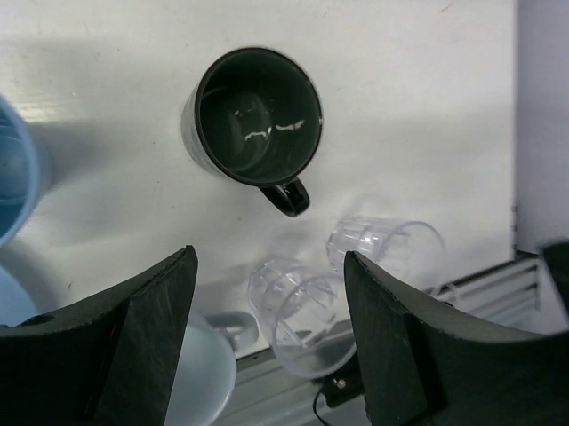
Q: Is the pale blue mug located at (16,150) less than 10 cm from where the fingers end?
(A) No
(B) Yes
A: A
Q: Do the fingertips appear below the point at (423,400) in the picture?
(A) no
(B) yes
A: A
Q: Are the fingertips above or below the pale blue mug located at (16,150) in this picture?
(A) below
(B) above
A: A
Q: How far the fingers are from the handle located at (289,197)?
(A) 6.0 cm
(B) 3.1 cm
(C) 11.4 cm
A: C
